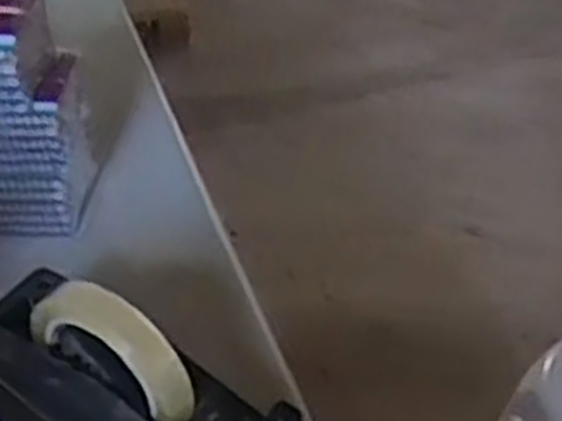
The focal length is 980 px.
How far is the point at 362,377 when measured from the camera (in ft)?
5.755

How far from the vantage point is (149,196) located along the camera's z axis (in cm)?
85.3

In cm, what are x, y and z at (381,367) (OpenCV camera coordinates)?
(17.8, 28.2, 176.0)

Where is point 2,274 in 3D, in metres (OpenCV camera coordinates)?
(-0.216, 0.049, 0.745)

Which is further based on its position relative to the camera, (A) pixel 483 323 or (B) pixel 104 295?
(A) pixel 483 323

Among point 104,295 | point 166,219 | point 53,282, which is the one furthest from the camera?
point 166,219

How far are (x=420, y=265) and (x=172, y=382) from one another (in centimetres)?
127.1

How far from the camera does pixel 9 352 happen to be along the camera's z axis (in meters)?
0.530

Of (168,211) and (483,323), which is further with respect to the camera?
(483,323)

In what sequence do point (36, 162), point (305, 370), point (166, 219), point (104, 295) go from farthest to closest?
point (305, 370), point (166, 219), point (36, 162), point (104, 295)

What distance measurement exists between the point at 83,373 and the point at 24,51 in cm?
25.8

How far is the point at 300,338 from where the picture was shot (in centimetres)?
173.4

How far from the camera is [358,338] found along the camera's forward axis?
1748 millimetres

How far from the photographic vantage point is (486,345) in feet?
5.847

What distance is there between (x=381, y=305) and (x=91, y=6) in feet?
2.833

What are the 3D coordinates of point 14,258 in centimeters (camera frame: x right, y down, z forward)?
(-20.6, 3.7, 74.4)

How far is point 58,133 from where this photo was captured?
2.261 ft

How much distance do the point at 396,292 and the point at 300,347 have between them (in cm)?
19.6

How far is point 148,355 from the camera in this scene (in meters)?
0.505

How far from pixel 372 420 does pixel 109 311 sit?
1.317 meters

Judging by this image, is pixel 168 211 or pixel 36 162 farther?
pixel 168 211

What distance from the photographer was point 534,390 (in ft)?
3.209

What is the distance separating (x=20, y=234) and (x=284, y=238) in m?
1.030
